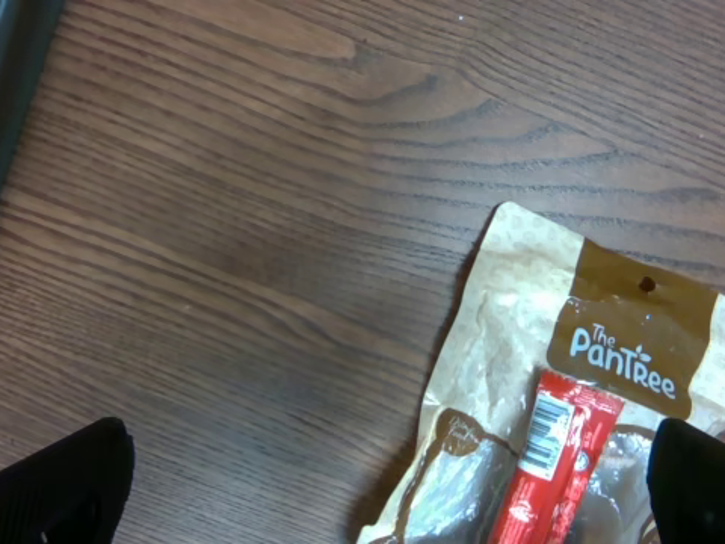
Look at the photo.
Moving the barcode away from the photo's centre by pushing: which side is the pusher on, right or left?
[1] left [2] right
1
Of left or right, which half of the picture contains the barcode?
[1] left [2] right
2
